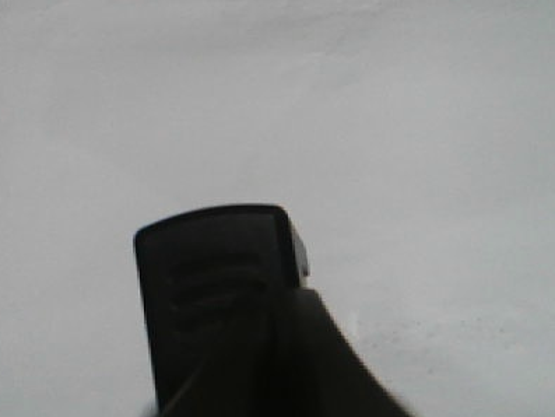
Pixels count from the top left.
Find the distance between the paper at (448, 73) and the camera. (in centimeters) Roughly is fine. 23
Find the distance between the point at (373, 2) and the camera. (in centimeters) Roughly is fine. 24
Find the distance between the point at (436, 205) and the camera. (in centimeters) Roughly is fine. 21
Find the distance between the point at (496, 126) and the camera. (in centimeters) Roughly is fine. 22
Find the distance between the point at (27, 41) and the camera. (in centimeters) Roughly is fine. 27
Find the distance between the point at (351, 227) and the camera. (in centimeters) Roughly is fine. 22
